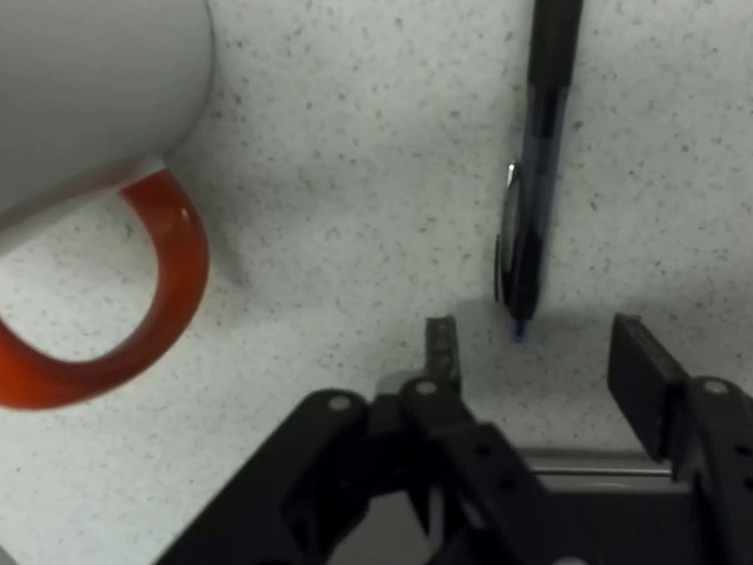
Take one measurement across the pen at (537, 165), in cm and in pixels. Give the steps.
Real size ~ 1.3 cm
Opposite edges: (512, 162), (557, 169)
Size in pixels = sqrt((557 - 512)**2 + (169 - 162)**2) = 46 px
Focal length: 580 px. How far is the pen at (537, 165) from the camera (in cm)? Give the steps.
Depth = focal length * real size / size in pixels = 580 * 1.3 / 46 = 16.4 cm
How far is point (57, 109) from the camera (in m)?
0.102
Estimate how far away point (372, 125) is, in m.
0.163
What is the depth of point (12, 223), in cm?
9.9
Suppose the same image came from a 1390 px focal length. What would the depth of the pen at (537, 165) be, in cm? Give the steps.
Depth = focal length * real size / size in pixels = 1390 * 1.3 / 46 = 39.3 cm
